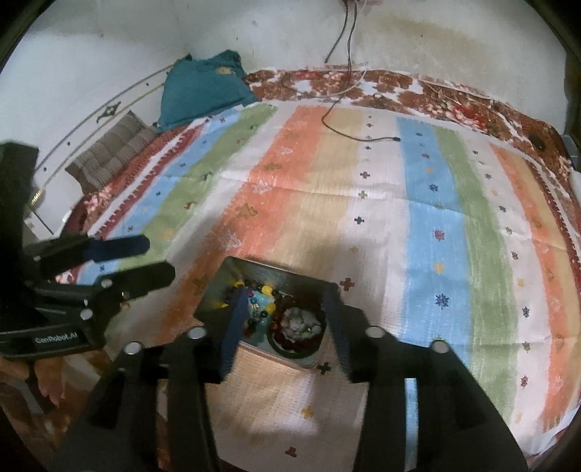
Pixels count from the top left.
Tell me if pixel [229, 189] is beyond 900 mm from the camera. No
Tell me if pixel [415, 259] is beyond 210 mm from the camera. Yes
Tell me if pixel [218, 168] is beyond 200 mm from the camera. Yes
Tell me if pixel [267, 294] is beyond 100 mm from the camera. Yes
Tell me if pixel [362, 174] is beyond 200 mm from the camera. Yes
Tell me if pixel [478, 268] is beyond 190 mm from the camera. Yes
